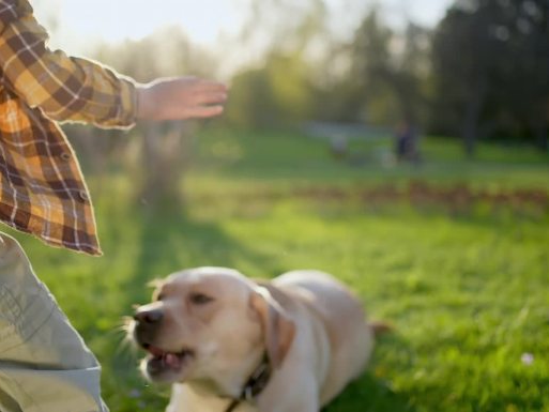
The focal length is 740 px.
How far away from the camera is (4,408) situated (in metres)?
2.08

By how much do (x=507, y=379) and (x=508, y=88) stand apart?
3621cm

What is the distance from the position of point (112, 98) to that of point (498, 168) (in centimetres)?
2154

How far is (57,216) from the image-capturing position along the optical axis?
2.10m

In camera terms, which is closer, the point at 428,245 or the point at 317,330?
the point at 317,330

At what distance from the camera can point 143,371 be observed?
266 centimetres

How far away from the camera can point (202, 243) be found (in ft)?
25.8

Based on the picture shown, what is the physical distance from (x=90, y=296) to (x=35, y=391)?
3.15m

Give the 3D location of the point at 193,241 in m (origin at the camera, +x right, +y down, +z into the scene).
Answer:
(-0.88, 0.38, 8.02)

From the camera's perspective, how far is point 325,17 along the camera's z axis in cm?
3478

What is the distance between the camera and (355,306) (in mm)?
3842

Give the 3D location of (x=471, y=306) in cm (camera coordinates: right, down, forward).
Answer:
(126, 65, 480)

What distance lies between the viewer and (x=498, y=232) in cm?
787

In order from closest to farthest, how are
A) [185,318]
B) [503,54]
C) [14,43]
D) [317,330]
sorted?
[14,43]
[185,318]
[317,330]
[503,54]

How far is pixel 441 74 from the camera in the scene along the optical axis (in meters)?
38.2

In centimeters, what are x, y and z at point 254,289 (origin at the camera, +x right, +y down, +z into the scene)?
(-8, 32, 285)

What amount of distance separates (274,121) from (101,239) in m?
39.2

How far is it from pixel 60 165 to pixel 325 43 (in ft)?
130

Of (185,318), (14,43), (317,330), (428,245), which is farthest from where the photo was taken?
(428,245)

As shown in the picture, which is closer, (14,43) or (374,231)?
(14,43)

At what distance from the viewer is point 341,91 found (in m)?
50.4

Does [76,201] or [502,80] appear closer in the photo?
[76,201]

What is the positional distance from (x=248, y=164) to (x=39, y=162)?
24310mm
